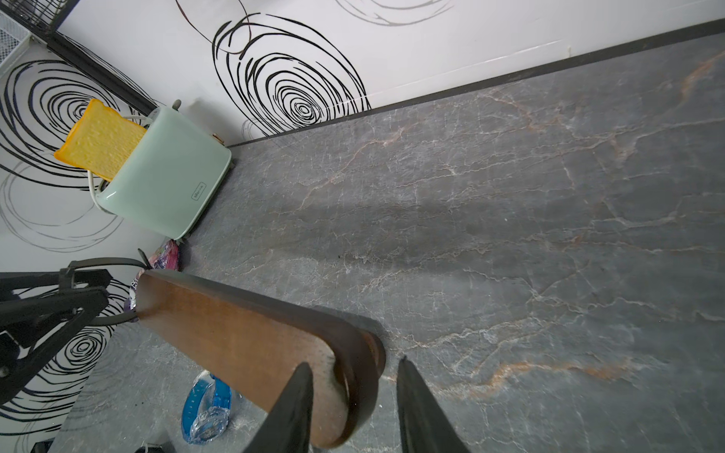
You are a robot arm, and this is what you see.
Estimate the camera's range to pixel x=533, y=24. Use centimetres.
29 centimetres
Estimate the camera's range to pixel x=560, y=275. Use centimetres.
21 centimetres
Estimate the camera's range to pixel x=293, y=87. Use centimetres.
48 centimetres
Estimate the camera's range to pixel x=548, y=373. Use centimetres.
19 centimetres
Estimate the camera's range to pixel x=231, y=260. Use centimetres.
45 centimetres
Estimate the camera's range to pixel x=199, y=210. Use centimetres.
56 centimetres
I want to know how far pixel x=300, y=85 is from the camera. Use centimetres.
47 centimetres
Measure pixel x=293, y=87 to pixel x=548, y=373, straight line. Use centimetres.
52 centimetres
